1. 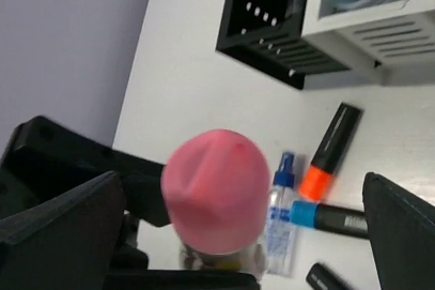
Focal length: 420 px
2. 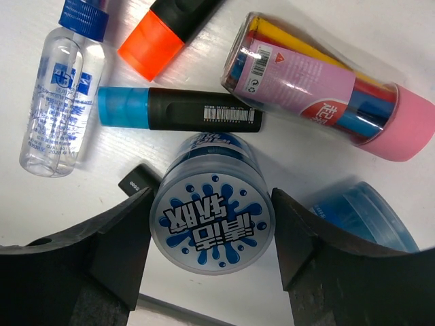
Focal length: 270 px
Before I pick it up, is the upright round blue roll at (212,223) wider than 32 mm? yes
